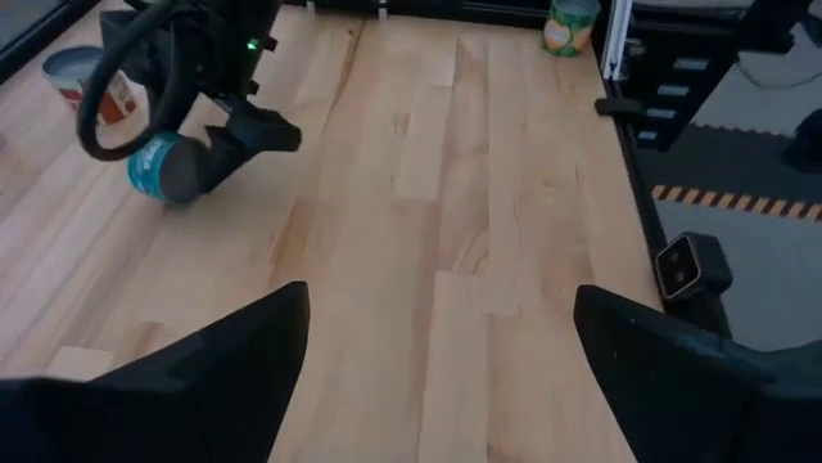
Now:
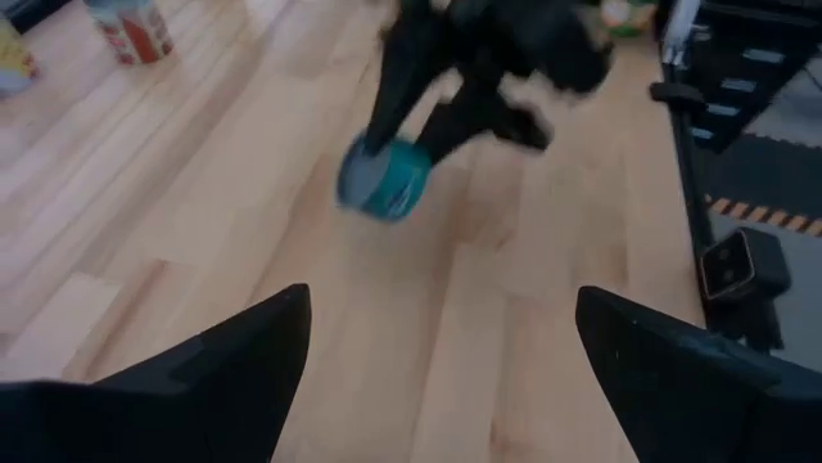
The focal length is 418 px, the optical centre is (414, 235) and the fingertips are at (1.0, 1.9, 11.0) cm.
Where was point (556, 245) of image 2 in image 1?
[527, 261]
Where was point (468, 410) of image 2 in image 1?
[464, 426]
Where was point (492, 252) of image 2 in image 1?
[469, 275]
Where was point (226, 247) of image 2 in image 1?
[215, 302]
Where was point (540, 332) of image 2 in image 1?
[521, 348]
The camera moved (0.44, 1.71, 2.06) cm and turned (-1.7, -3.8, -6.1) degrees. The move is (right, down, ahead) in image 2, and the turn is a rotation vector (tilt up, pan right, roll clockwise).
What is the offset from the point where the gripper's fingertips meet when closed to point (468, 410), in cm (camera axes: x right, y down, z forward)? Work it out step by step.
Same point in image 1: (464, 426)
Lens distortion: small
With the camera's turn undone = (464, 426) rotated by (1.7, 3.8, 6.1) degrees = (472, 418)
Parallax in y = 418 - 410 = 8 px, too small to triangulate
Depth ≈ 26.4 cm
Right of the camera = (x - centre x) · depth / focal length = (468 - 414) · 26.4 / 418 = 3.4 cm
Down from the camera = (y - centre y) · depth / focal length = (410 - 235) · 26.4 / 418 = 11.1 cm
From the fingertips = (right, down, depth) - fingertips = (3.4, 11.1, 26.4) - (1.0, 1.9, 11.0) = (2.4, 9.2, 15.4) cm
Between the fingers? no
